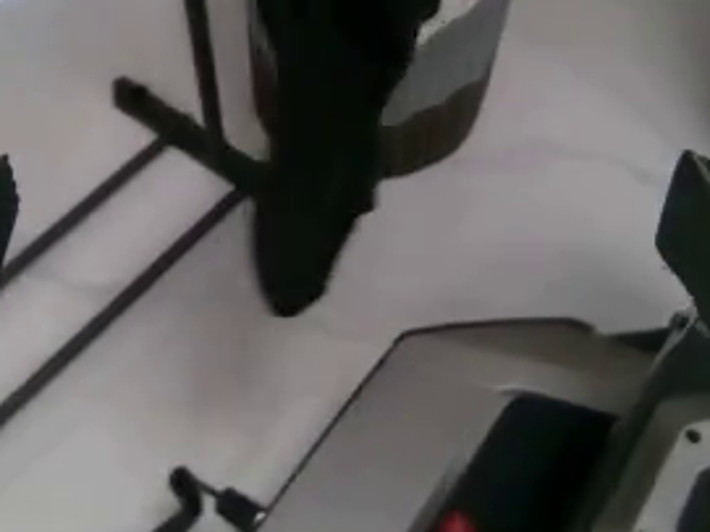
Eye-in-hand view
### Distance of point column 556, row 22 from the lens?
It's about 132.7 cm away.

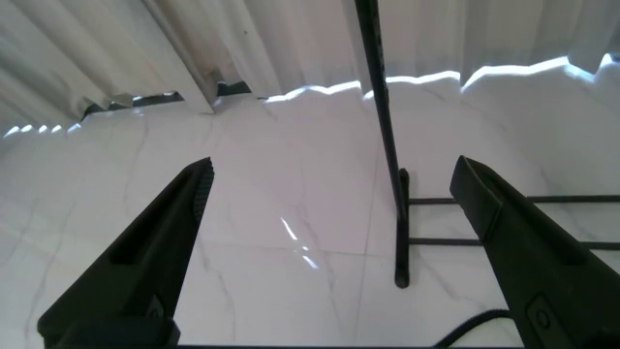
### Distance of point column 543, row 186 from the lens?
It's about 92.6 cm away.

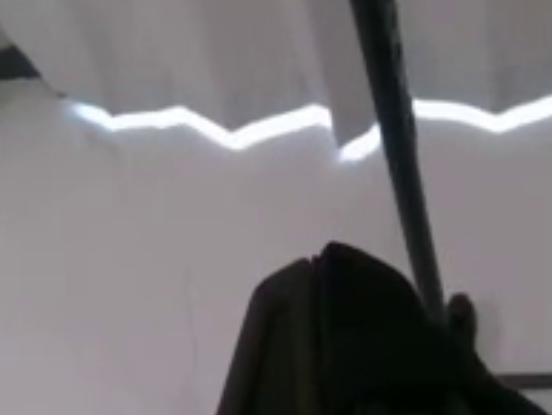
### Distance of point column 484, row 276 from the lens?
It's about 123.5 cm away.

